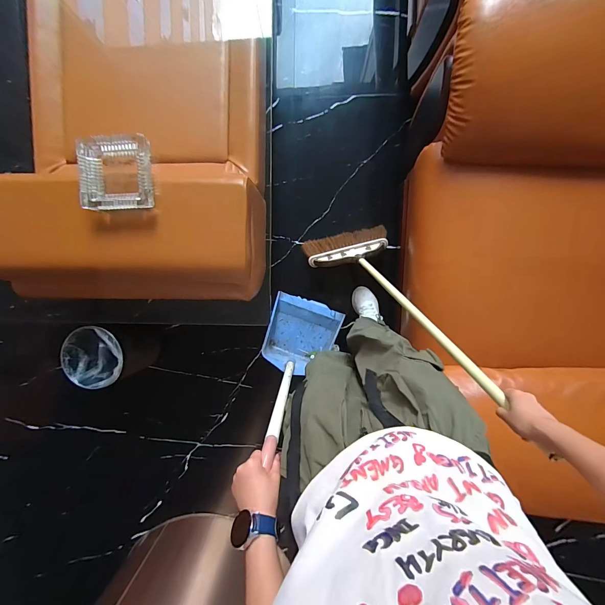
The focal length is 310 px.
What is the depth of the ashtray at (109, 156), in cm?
83.0
